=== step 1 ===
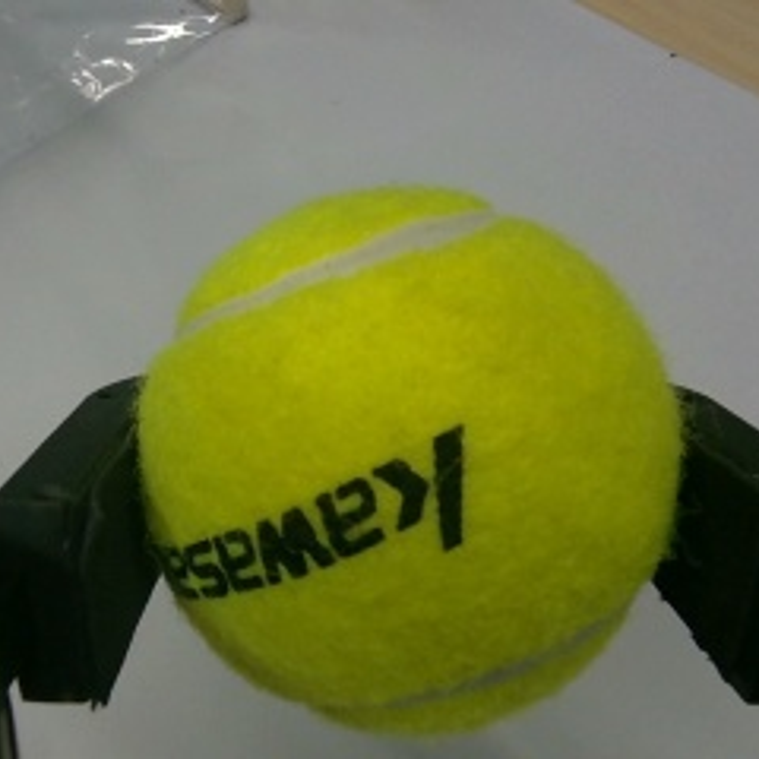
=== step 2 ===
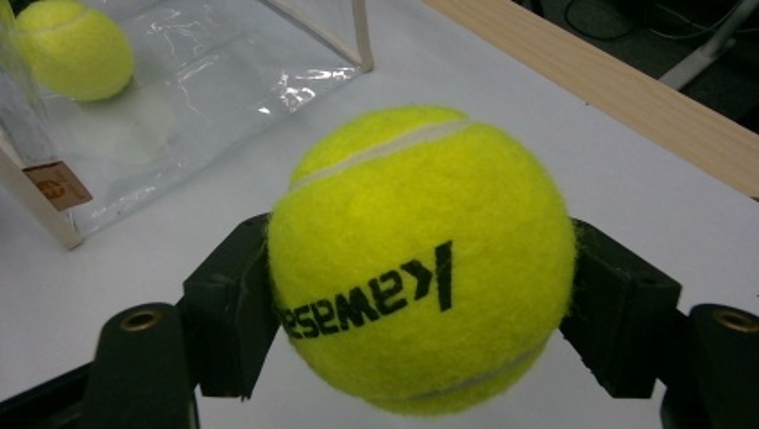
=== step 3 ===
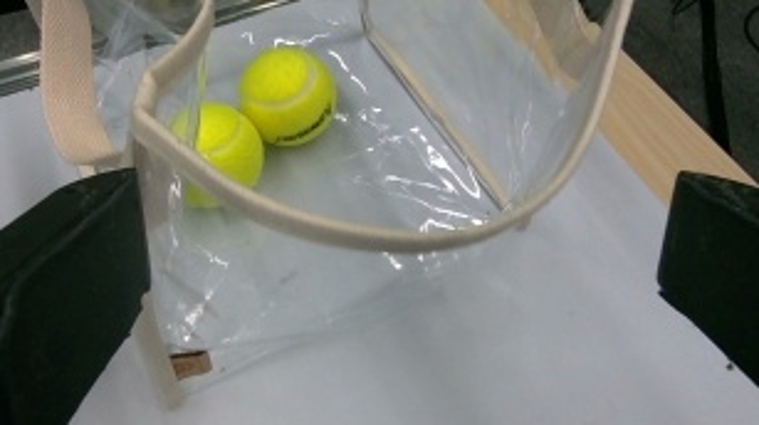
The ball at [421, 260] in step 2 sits 0.063 m from the camera.
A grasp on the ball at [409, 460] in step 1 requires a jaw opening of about 0.056 m.
